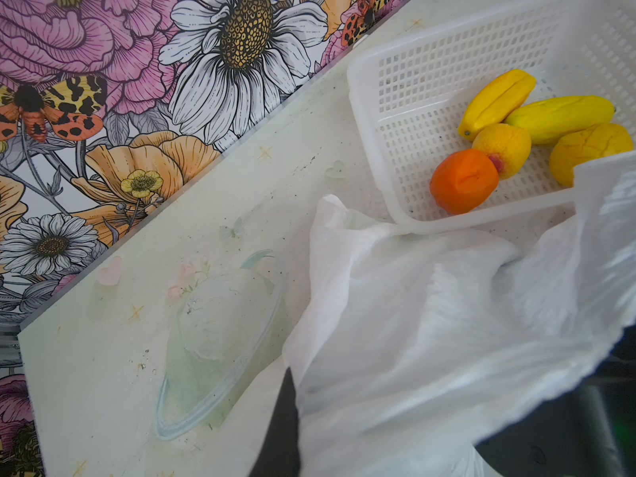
Which of these two is further from the camera: the spot at [253, 318], the spot at [143, 198]?
the spot at [143, 198]
Report the depth value at the spot at [408, 123].
443 mm
Give the depth of the spot at [307, 158] relative to the camera.
462 mm
Depth estimate for the spot at [425, 88], please.
437 mm
At what distance from the camera does the spot at [37, 236] appear?
392 mm
Any idea how far the spot at [183, 318] is from the spot at [408, 123]?
462 mm
